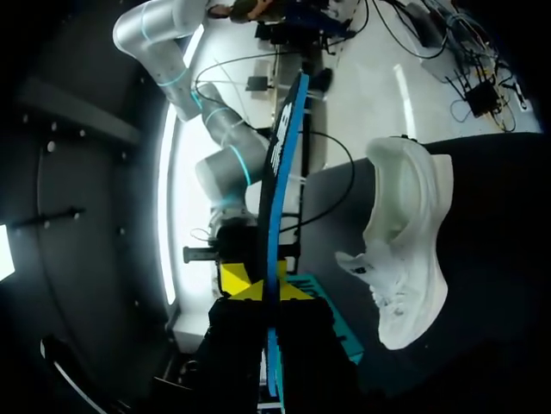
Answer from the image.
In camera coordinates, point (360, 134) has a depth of 1.554 metres.
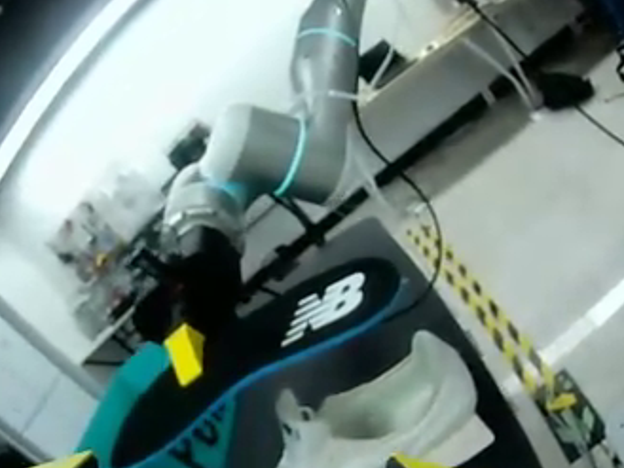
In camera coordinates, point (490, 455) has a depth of 0.299 metres.
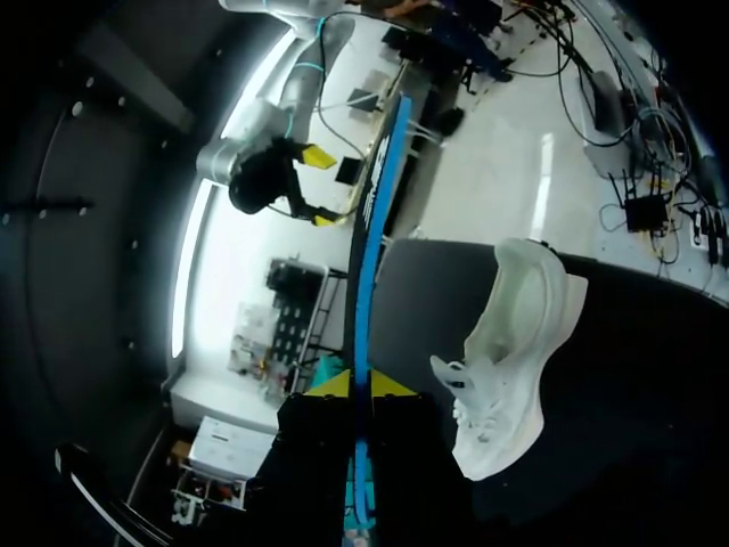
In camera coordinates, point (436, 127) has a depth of 2.298 metres.
